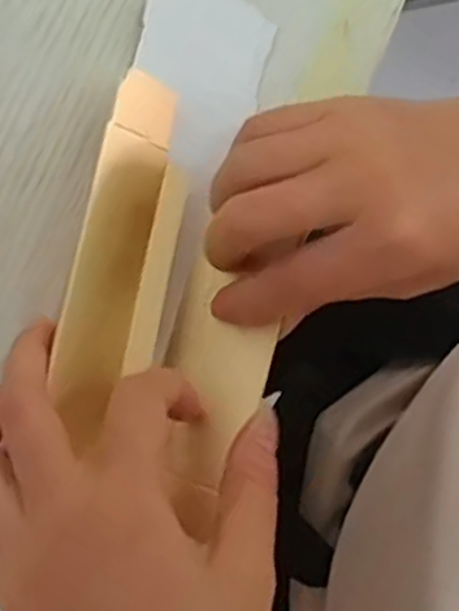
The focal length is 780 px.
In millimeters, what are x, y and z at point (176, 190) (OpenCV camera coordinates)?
(-20, -42, 279)

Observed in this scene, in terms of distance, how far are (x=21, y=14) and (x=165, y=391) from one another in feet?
0.53

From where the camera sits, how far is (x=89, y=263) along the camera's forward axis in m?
0.27

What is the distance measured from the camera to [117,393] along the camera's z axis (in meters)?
0.25

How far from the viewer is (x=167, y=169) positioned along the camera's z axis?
0.28m

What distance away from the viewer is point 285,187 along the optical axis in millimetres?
242

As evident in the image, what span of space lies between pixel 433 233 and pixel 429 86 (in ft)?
3.06

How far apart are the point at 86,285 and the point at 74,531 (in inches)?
3.12

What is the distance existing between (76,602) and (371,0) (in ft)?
0.81

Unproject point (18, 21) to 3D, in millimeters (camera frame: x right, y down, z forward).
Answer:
(-83, -113, 291)

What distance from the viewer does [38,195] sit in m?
0.29

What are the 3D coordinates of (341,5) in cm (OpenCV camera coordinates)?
(4.5, -12.1, 31.0)

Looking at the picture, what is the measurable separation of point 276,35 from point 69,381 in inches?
6.20

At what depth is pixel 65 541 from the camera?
235 millimetres

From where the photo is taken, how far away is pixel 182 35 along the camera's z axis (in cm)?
29.6

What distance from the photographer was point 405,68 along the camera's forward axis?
42.97 inches

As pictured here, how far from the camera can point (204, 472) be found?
0.900ft
